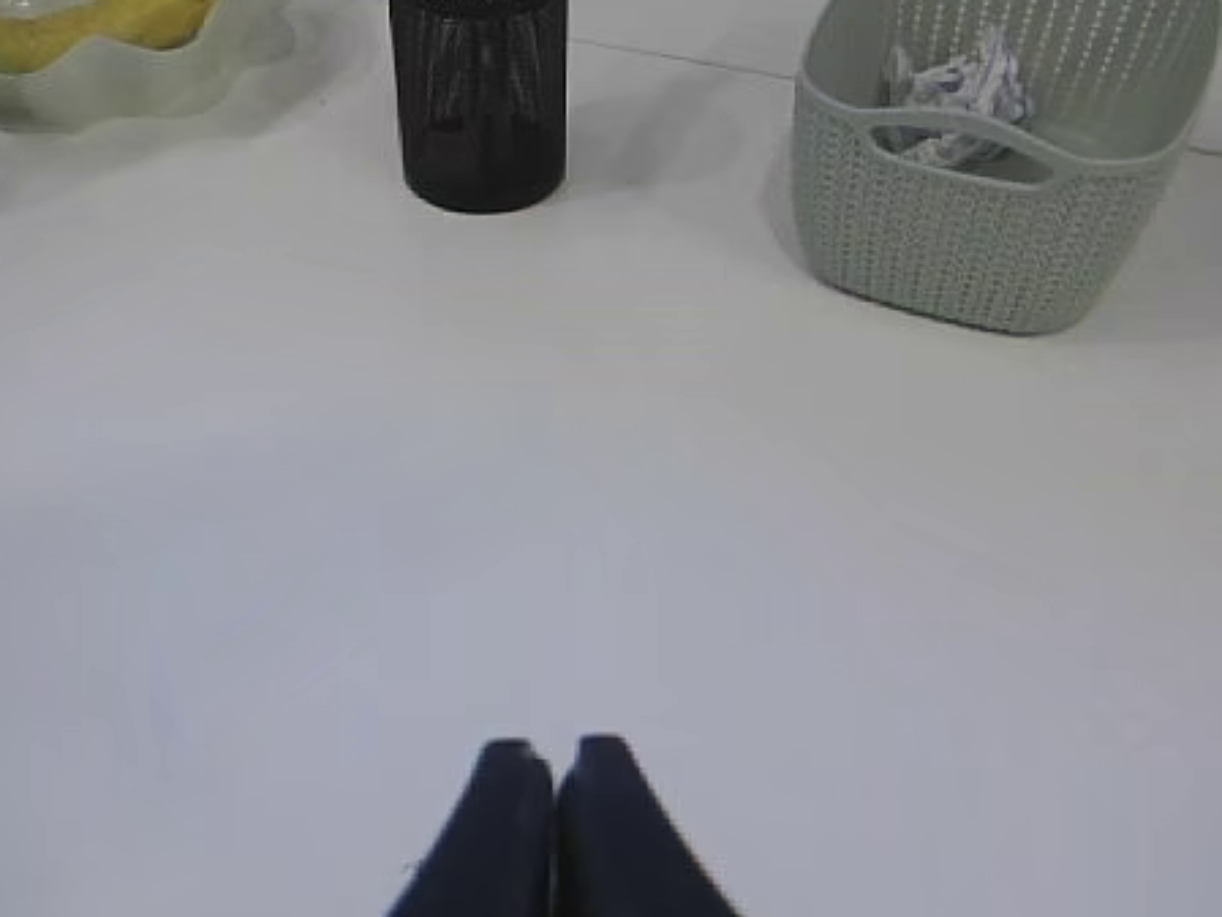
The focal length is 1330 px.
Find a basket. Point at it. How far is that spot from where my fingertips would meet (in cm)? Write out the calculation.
Where the fingertips would meet: at (545, 778), depth ≈ 12.1 cm
Basket: at (1016, 243), depth ≈ 51.9 cm
Ahead = object depth - fingertip depth = 51.9 - 12.1 = 39.8 cm
Right of the fingertips ≈ 17.9 cm
Down from the fingertips ≈ -12.4 cm
Total distance = √(ahead² + right² + down²) = √(39.8² + 17.9² + (-12.4)²) = 45.4 cm
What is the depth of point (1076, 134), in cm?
66.6
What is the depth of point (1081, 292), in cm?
53.9
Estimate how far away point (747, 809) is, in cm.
39.6
